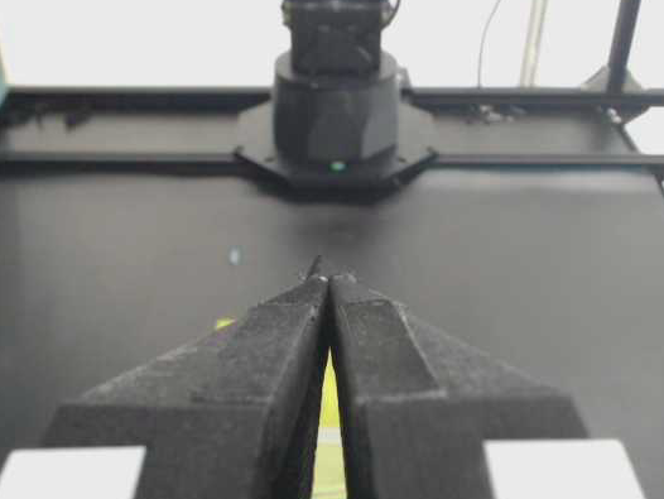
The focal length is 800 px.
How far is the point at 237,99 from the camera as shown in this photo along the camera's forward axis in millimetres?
715

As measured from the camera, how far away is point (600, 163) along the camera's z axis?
23.87 inches

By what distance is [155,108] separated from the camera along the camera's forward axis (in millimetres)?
715

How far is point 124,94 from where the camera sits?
28.10 inches

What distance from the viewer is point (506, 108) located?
0.716m

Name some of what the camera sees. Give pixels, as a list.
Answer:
- towel (327, 411)

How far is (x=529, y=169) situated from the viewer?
605mm
